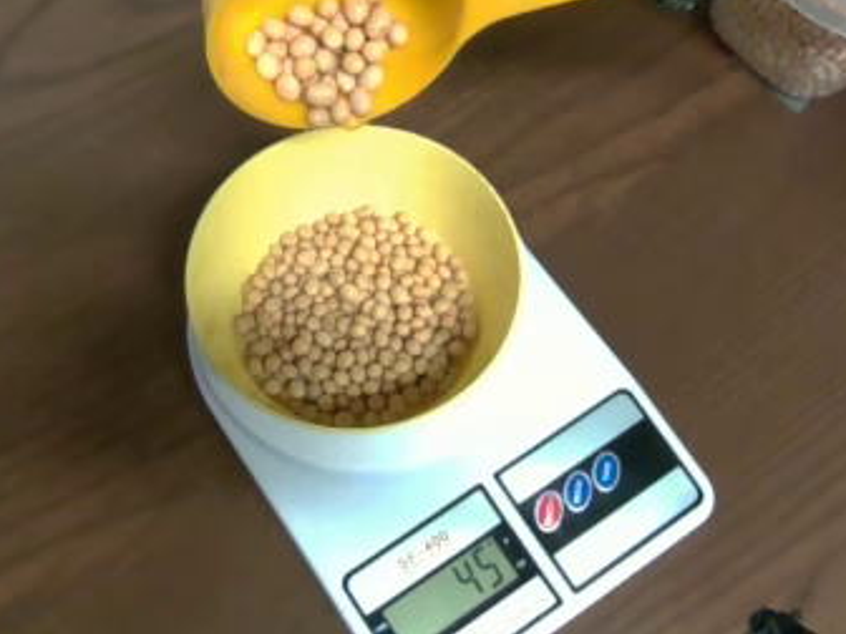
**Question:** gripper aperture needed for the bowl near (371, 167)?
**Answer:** 120 mm

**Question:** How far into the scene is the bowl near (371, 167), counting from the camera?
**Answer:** 321 mm

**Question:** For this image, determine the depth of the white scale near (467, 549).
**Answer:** 319 mm

